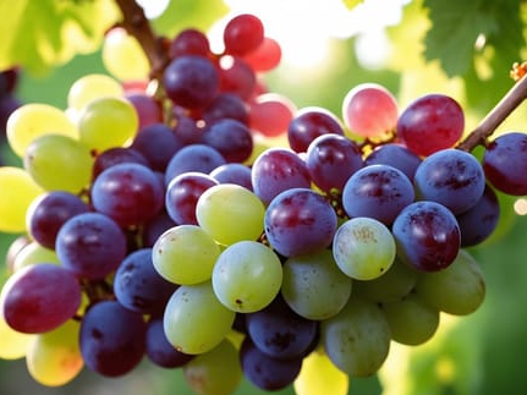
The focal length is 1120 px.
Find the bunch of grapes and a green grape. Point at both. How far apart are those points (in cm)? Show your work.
Bunch of grapes: pixel (240, 225), depth ~ 28.0 cm
Green grape: pixel (357, 338), depth ~ 28.9 cm
Gap in the image plane ~ 4.2 cm
Depth gap = 28.9 - 28.0 = 0.9 cm
Total distance = sqrt(gap in the image plane**2 + depth gap**2) = sqrt(4.2**2 + 0.9**2) = 4.3 cm
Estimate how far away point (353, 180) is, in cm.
27.7
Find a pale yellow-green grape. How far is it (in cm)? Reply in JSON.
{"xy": [1, 198], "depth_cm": 33.4}
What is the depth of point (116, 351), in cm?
30.2
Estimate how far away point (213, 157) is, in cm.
31.3
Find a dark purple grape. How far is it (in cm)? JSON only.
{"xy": [40, 297], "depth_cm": 29.9}
